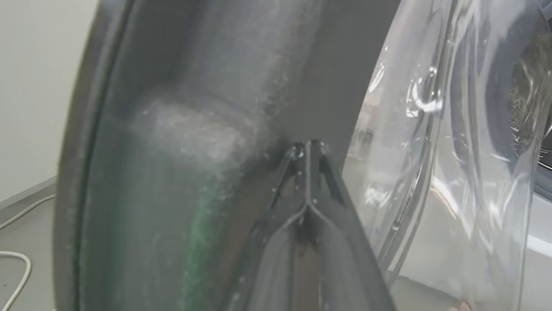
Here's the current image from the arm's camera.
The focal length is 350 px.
the surface at [22, 180] camera range:
84.0 cm.
the surface at [39, 244] observed depth:
83.1 cm.
camera range to the surface at [33, 167]:
83.9 cm.
the surface at [26, 132] distance from lens:
79.5 cm.
range to the surface at [32, 149]:
81.8 cm.
far object the surface at [36, 69] vs the surface at [21, 223]:
The surface at [21, 223].
